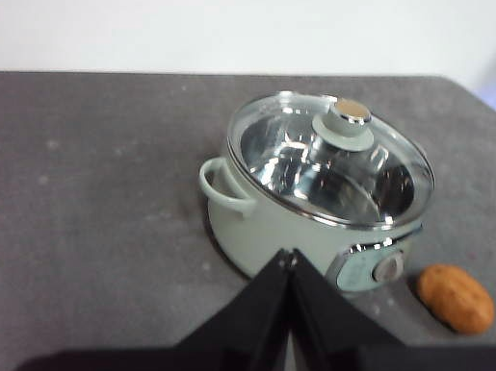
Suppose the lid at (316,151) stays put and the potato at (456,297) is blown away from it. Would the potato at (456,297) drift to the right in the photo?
yes

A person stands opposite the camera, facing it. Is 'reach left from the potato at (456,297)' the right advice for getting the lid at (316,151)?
no

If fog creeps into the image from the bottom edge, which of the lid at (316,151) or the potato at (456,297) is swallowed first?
the potato

